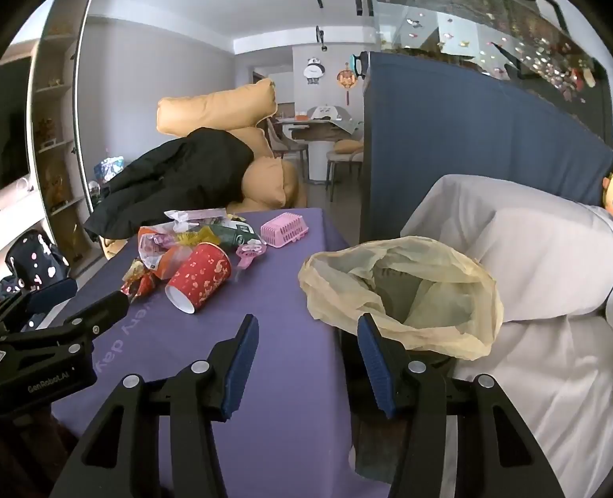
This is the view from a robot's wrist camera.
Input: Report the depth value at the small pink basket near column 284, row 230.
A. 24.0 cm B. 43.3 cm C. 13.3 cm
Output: B
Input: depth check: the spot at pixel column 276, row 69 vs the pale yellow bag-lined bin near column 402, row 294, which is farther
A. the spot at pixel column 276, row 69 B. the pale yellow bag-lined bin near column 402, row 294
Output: A
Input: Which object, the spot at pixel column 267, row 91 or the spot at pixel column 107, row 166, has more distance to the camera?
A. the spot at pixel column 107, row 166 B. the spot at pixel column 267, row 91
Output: A
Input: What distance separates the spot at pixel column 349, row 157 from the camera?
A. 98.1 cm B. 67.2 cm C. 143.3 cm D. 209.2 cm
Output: D
